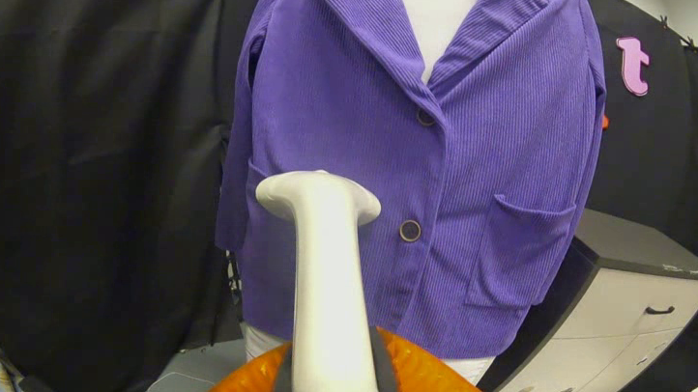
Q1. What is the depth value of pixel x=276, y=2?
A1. 12.3 in

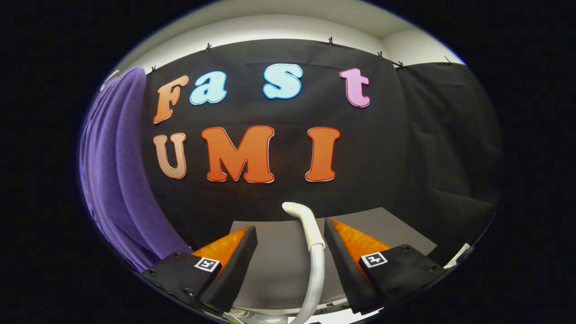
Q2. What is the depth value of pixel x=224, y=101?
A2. 24.5 in

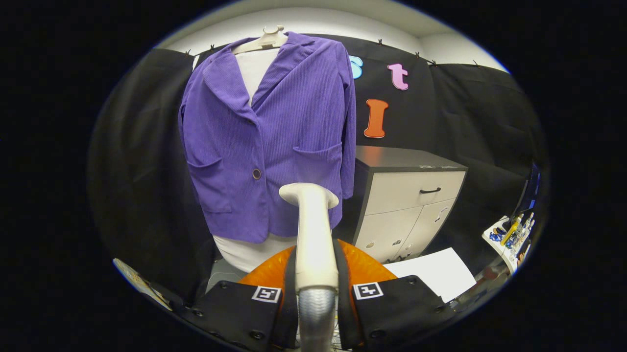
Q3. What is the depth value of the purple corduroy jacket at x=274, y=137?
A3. 12.6 in

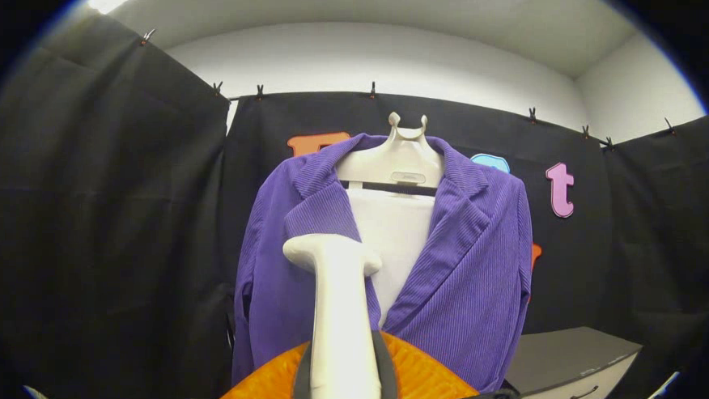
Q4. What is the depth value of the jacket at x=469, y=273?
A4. 12.8 in

